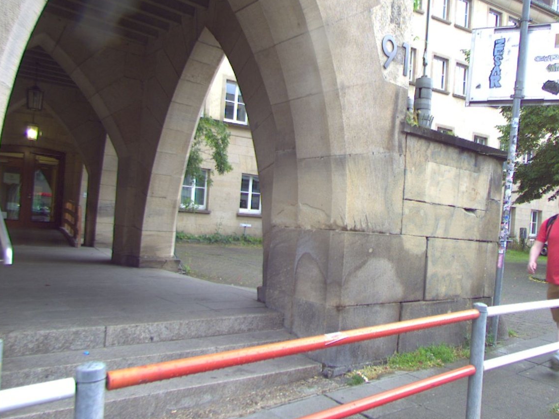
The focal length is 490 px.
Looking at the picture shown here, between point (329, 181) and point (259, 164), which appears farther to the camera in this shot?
point (259, 164)

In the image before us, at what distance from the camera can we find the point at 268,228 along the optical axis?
16.7 ft

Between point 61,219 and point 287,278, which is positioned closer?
point 287,278

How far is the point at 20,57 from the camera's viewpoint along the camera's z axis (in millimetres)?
2692

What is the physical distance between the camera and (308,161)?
4.35 meters

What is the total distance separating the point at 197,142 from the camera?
27.6 feet

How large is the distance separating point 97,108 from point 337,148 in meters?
5.53

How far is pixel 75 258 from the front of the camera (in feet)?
27.5

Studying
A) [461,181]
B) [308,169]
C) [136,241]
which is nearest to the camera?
[308,169]

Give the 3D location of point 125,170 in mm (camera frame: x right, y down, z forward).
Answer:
(-2526, -622, 8227)

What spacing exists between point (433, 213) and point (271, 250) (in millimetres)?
1662

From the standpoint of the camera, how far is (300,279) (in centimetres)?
441

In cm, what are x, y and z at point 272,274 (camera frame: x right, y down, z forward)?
(-6, 62, 484)

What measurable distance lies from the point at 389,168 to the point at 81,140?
953 cm

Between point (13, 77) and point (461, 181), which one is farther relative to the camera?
point (461, 181)

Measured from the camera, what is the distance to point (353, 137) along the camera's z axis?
4109mm

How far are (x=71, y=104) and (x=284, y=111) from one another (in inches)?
344

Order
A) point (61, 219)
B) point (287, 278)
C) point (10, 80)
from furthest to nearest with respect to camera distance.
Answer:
point (61, 219), point (287, 278), point (10, 80)

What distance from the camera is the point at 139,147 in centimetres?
815

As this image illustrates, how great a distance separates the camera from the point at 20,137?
15.8 meters

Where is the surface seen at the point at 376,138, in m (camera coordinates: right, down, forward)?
(0.86, -0.60, 4.30)

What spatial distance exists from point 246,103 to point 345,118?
6.37ft

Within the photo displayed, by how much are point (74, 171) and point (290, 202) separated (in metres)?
13.2
